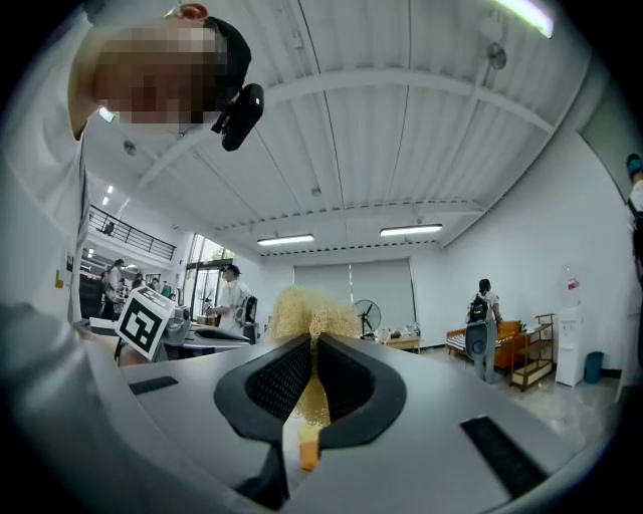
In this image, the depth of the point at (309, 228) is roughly three hundred fourteen centimetres.
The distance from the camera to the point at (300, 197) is two hundred twenty-three centimetres.
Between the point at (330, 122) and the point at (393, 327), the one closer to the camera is the point at (330, 122).
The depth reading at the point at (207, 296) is four hundred seventy-eight centimetres.
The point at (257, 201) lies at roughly two hundred twenty-six centimetres from the camera.
